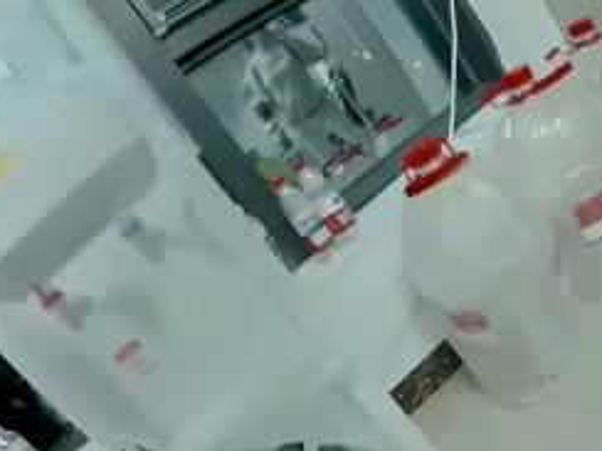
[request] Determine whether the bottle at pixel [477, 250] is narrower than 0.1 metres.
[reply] no
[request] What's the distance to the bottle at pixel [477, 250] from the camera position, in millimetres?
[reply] The bottle at pixel [477, 250] sits 572 millimetres from the camera.
